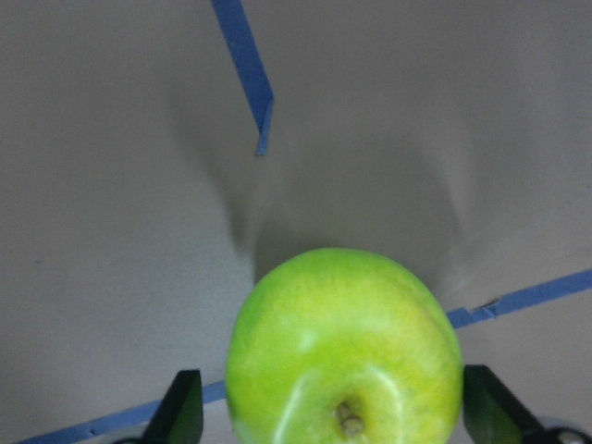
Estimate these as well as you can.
- Which is closer: the surface at (65, 150), the surface at (524, 390)?
= surface at (65, 150)
- Of the two, the surface at (368, 348) and the surface at (362, 146), which one is farther back?
= surface at (362, 146)
- If I drew a straight line from the surface at (362, 146) to the surface at (522, 68), how long would it be? Report lengths in inches.
= 2.5
- If I'm looking through this camera, how far away is the surface at (247, 193)? Report lengths in inches.
= 6.7
- What's the straight distance from the surface at (247, 193) over to the surface at (368, 348)? Report lengths in inches.
= 3.0
